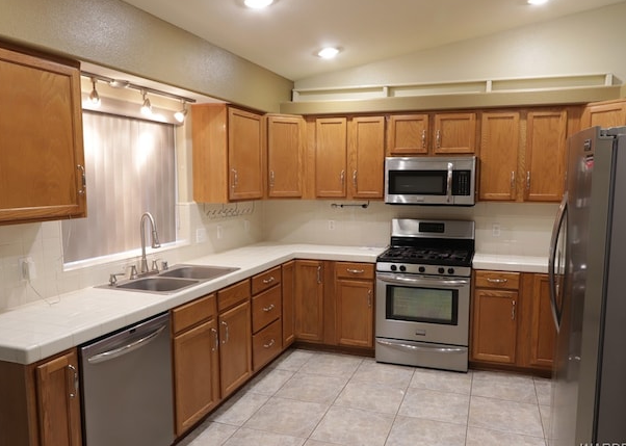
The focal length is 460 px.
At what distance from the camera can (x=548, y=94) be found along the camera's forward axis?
3.77 meters

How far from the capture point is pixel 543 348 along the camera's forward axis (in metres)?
3.71

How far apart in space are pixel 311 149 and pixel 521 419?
9.27 ft

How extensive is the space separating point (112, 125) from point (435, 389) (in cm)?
302

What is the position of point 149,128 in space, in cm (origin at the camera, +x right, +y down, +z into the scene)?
(-122, -70, 344)

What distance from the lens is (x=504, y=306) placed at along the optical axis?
3766 mm

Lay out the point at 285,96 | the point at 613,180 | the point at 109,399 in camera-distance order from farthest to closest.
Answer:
the point at 285,96, the point at 109,399, the point at 613,180

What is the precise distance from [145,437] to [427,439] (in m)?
1.67

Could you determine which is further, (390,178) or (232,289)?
(390,178)

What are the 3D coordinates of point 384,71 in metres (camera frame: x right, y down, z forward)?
(0.68, -1.46, 4.47)

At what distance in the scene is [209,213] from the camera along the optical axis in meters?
4.02

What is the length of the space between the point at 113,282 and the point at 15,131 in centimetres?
117

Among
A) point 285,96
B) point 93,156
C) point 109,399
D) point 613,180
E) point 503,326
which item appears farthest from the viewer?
point 285,96

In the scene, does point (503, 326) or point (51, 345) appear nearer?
point (51, 345)

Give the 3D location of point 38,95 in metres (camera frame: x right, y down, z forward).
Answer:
(-1.26, -0.59, 2.12)

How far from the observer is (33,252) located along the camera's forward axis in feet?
8.10

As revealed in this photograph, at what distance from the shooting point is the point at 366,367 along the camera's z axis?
13.1ft

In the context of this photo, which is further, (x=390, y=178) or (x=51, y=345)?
(x=390, y=178)

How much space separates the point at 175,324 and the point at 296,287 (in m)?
1.78

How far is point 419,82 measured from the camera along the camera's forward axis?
4.35 metres

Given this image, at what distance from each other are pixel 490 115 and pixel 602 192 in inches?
89.5

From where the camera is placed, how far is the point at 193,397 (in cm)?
284

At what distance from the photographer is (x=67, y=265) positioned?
274cm
